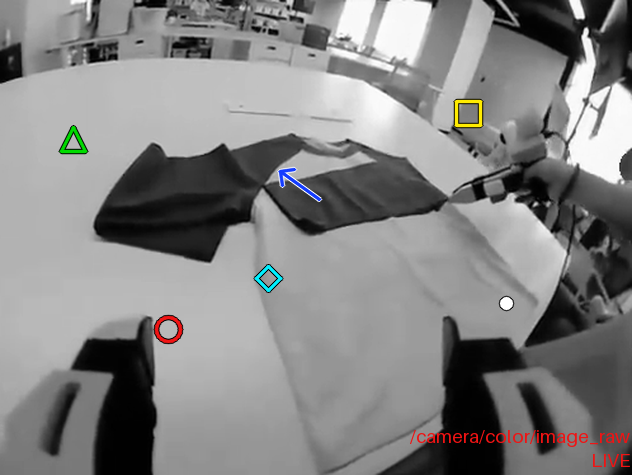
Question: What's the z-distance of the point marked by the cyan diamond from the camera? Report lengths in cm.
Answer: approximately 23 cm

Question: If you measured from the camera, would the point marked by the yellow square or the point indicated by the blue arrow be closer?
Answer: the point indicated by the blue arrow

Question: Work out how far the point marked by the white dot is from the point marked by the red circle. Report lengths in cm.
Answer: approximately 39 cm

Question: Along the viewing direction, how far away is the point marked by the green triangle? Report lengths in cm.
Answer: approximately 28 cm

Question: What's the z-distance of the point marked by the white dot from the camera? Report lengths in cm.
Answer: approximately 29 cm

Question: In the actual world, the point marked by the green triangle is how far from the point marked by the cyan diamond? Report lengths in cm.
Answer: approximately 41 cm

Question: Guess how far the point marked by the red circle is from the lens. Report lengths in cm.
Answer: approximately 17 cm

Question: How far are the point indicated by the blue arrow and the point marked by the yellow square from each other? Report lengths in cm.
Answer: approximately 509 cm

